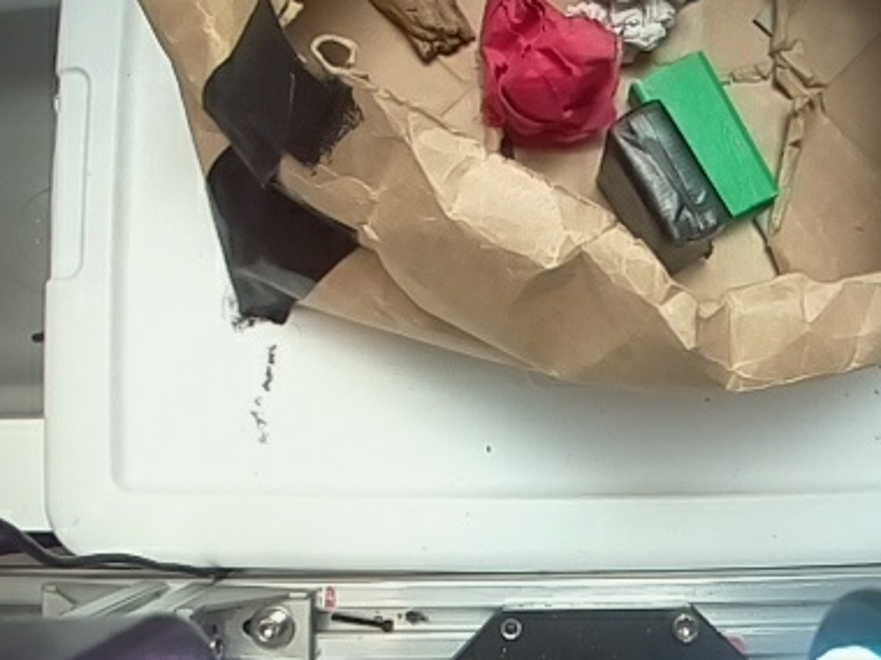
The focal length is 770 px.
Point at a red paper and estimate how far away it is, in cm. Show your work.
Pixel: (548, 61)
Opposite edges: (549, 5), (549, 144)
Size in the image = 144 - 5 = 139 px
Real size ≈ 4.4 cm
Distance from the camera = focal length · real size / size in the image = 770 · 4.4 / 139 = 24.4 cm
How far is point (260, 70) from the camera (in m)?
0.166
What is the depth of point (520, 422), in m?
0.273
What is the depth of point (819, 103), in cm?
27.6
